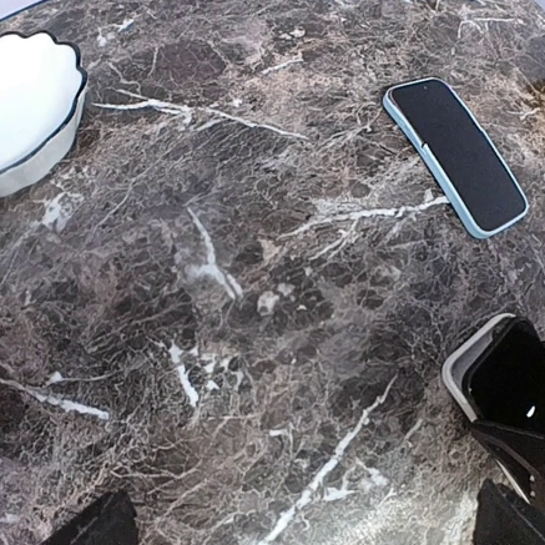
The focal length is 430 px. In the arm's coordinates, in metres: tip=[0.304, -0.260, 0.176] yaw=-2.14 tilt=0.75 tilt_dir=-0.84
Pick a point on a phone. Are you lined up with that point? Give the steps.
Phone: at (483, 190)
Spot straight below the gripper: (242, 458)
Error right in the image ~ 0.190 m
Error up in the image ~ 0.196 m
Image right, in the arm's axes = (cos(yaw), sin(yaw)) = (cos(-2.14), sin(-2.14)) = (-0.539, -0.842)
Image up, in the arm's axes = (-sin(yaw), cos(yaw)) = (0.842, -0.539)
Move = error right * image right + error up * image up = 0.190 * (-0.539, -0.842) + 0.196 * (0.842, -0.539) = (0.063, -0.266) m
Goal = tip + move = (0.304, -0.260) + (0.063, -0.266) = (0.367, -0.526) m
Length of the move = sqrt(0.063**2 + (-0.266)**2) = 0.273 m
Lined up (within 0.02 m)? 0.273 >= 0.02, so no
